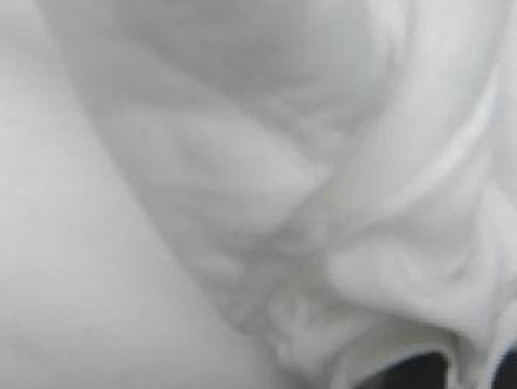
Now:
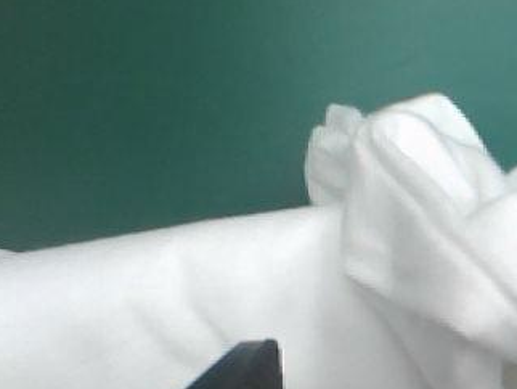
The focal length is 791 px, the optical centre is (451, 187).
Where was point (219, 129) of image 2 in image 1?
out of view
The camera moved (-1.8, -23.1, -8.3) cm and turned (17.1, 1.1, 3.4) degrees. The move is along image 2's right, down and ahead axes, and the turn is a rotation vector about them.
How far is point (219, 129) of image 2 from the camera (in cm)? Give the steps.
Same point in image 1: out of view, so can't triangulate
Estimated depth ≈ 18.5 cm
